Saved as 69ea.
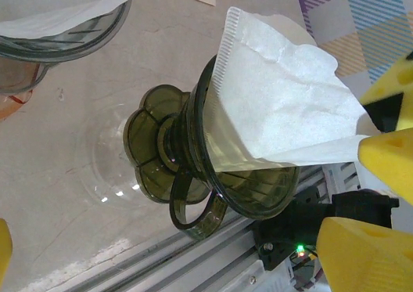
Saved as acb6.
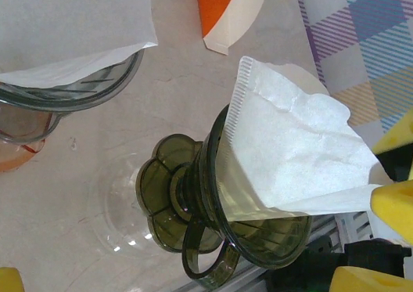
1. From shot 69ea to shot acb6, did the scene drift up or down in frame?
down
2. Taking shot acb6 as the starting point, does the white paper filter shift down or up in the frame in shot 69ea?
up
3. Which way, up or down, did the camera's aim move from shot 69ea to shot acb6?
up
